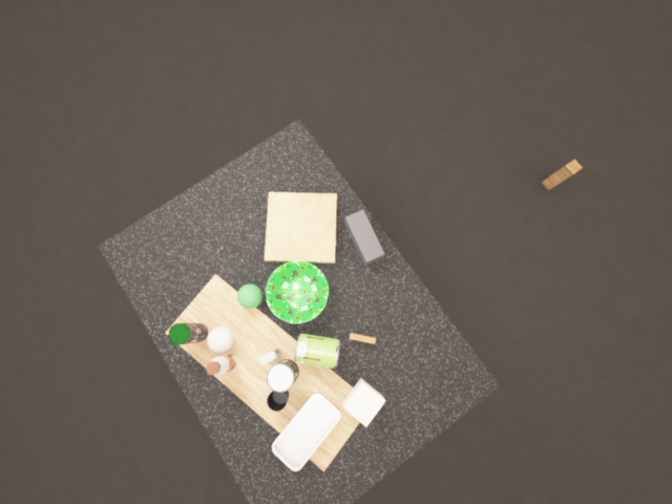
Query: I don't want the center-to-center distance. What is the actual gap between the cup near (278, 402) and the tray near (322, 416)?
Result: approximately 1.5in
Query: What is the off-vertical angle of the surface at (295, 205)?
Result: approximately 90 deg
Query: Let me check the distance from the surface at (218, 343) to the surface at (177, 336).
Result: approximately 4.2in
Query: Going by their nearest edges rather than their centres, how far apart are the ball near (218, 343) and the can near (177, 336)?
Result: approximately 0.5in
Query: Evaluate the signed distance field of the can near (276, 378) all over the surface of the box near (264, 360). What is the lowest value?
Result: approximately 0.5in
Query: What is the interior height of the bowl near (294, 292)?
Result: approximately 2.3in
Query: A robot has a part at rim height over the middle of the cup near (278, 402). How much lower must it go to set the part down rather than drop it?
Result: approximately 2.5in
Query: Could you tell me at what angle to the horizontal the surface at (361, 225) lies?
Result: approximately 0 deg
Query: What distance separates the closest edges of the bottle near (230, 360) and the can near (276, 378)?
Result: approximately 4.0in
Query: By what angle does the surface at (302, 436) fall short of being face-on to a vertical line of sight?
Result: approximately 0 deg
